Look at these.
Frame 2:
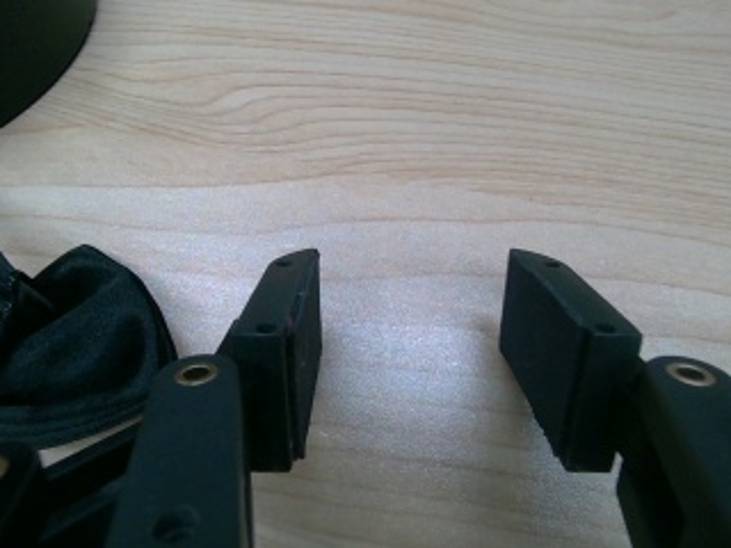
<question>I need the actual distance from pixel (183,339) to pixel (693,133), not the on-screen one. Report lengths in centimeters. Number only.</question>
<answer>15.0</answer>
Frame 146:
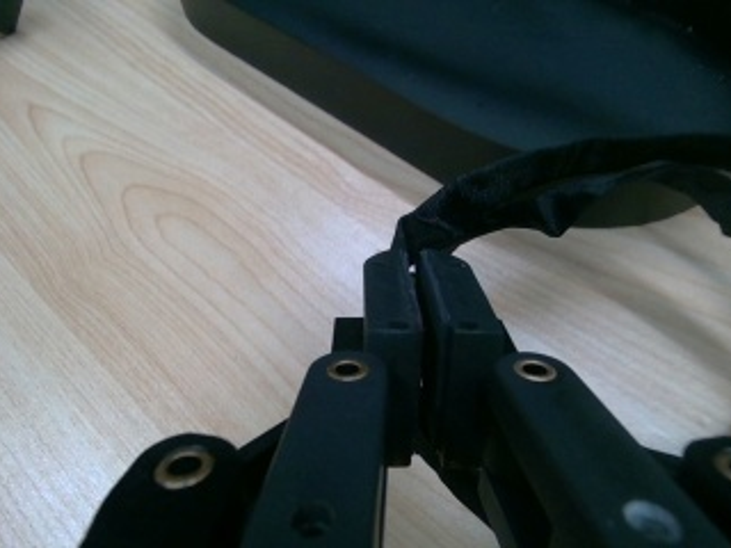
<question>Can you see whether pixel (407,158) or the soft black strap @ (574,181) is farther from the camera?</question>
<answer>pixel (407,158)</answer>
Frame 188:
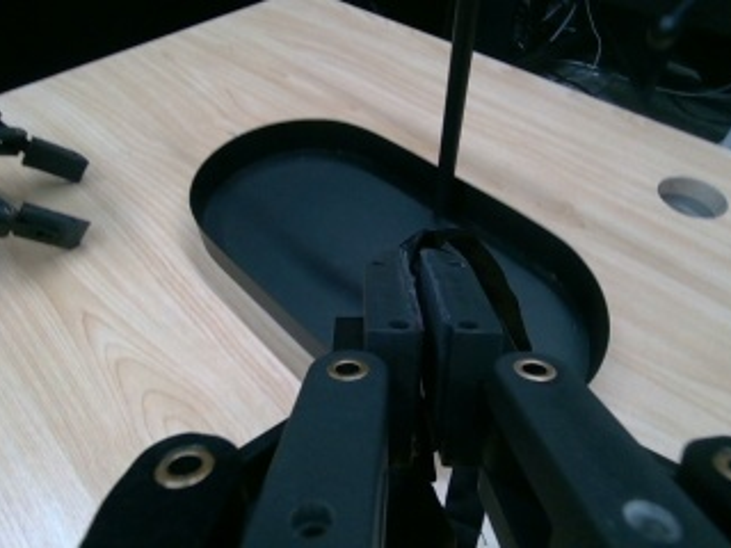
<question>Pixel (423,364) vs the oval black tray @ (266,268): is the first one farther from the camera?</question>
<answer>No</answer>
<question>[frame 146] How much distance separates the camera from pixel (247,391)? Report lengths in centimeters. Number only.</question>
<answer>14.2</answer>
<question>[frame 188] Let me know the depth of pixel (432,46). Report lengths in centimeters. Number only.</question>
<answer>54.5</answer>
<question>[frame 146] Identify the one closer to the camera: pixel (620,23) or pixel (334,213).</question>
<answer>pixel (334,213)</answer>
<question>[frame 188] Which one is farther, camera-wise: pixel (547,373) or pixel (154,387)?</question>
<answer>pixel (154,387)</answer>
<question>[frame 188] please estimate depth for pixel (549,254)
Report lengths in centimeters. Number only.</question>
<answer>31.0</answer>
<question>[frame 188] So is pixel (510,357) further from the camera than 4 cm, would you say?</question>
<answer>Yes</answer>
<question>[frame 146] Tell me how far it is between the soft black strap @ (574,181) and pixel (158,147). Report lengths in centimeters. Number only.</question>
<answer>15.7</answer>
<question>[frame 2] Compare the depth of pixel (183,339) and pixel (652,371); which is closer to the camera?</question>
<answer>pixel (652,371)</answer>
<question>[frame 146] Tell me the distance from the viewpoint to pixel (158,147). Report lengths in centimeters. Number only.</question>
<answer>20.0</answer>
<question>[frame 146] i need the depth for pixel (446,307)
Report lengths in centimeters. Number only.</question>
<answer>8.5</answer>
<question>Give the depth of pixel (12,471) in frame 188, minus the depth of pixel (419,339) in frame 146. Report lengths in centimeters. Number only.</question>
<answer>16.2</answer>
